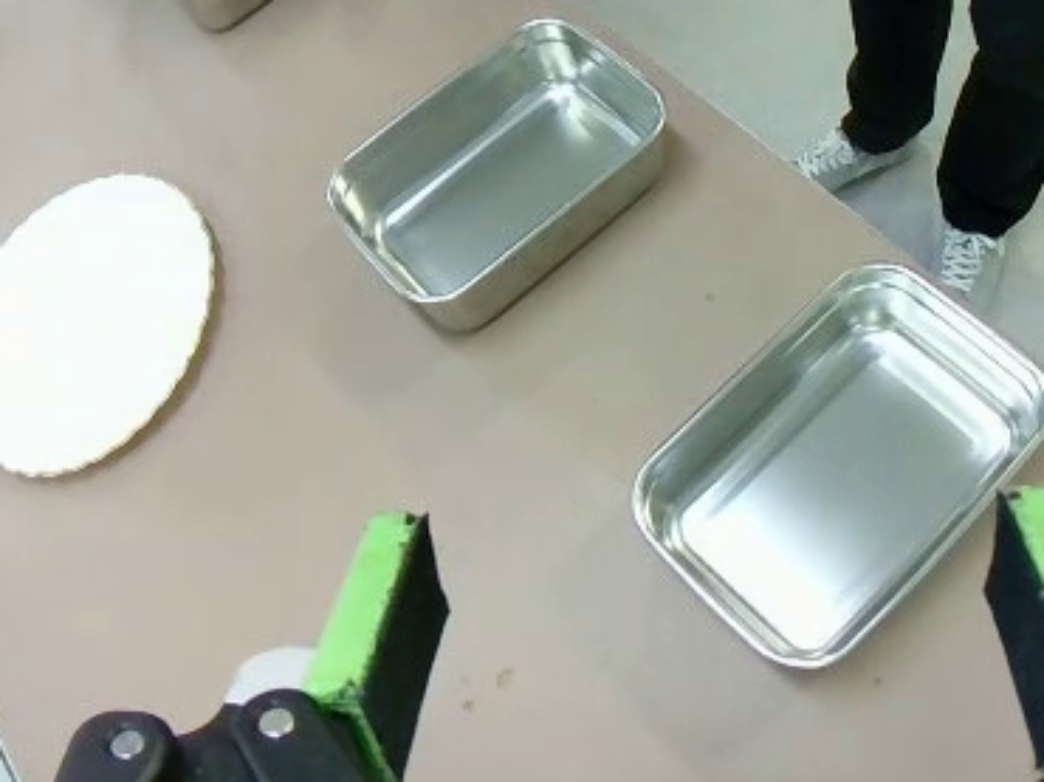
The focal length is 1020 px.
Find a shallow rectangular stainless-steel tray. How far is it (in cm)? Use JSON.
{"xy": [833, 472], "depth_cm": 50.7}
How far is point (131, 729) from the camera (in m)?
0.091
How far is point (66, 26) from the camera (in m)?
0.784
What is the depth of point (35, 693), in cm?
48.6
